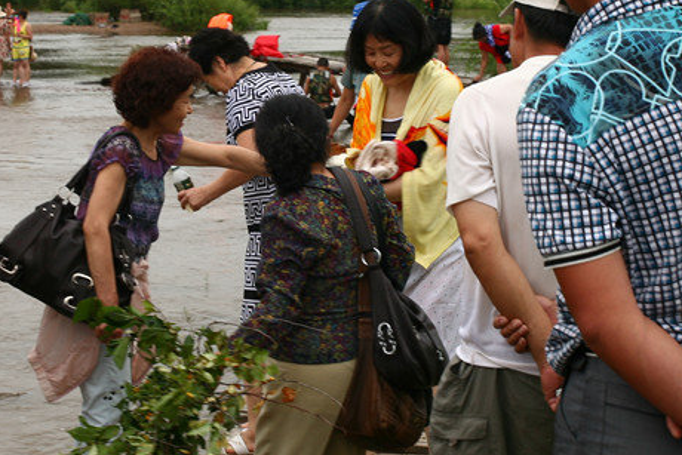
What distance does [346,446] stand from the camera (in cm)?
396

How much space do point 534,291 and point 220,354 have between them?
1132 millimetres

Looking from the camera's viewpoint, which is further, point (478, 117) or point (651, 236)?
point (478, 117)

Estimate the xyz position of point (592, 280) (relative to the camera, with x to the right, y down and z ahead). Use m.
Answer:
(0.40, 0.08, 1.93)

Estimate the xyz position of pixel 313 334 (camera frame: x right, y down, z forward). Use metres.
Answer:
(-0.09, 0.34, 3.77)

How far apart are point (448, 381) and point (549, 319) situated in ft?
1.54

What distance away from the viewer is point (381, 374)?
3.78m

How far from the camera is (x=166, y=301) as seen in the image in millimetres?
8394

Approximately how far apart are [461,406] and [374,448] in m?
0.79

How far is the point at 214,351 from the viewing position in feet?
12.5

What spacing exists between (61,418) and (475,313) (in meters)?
3.53

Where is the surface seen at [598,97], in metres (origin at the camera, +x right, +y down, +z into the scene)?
(0.42, -0.22, 1.95)

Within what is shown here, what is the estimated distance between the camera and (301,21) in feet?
201

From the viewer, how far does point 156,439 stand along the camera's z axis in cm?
381

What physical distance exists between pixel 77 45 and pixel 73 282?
36.9 meters

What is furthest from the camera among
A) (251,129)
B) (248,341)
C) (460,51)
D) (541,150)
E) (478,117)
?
(460,51)

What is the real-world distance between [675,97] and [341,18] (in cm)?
6537

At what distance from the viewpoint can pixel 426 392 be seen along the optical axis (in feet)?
12.7

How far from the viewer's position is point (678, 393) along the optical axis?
1.92 m

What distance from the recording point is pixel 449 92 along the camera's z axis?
16.8ft

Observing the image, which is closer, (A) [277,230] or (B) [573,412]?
(B) [573,412]

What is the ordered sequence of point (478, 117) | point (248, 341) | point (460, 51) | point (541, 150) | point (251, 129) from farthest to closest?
point (460, 51)
point (251, 129)
point (248, 341)
point (478, 117)
point (541, 150)

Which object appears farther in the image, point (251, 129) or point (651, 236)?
point (251, 129)
